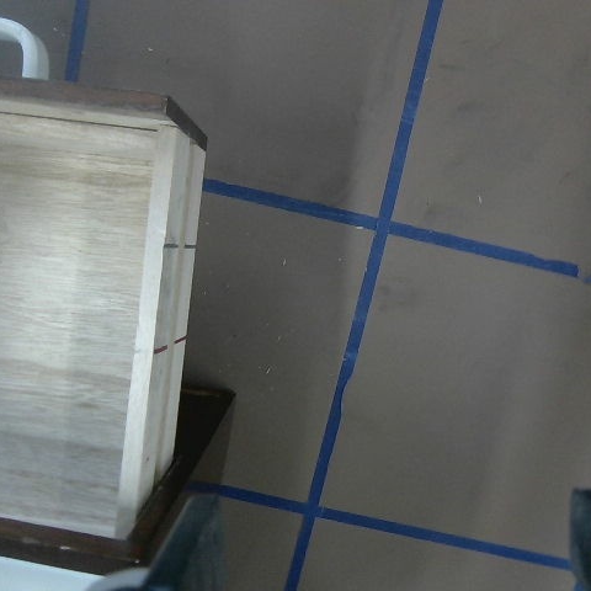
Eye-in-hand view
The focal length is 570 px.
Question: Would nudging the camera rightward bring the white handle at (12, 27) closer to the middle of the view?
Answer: No

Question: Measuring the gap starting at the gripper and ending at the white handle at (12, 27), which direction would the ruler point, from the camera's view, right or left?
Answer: Left

